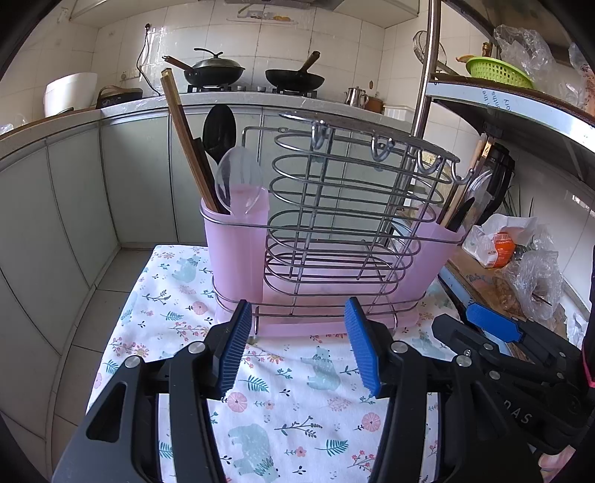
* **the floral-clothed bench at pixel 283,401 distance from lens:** 0.193 m.
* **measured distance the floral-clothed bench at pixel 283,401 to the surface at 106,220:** 1.173 m.
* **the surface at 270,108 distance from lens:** 0.799 m.
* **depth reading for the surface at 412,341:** 0.275 m.
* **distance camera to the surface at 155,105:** 0.667 m.
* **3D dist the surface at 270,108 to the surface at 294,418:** 0.959 m.
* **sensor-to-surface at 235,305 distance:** 0.231 m.
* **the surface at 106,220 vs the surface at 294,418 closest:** The surface at 294,418.
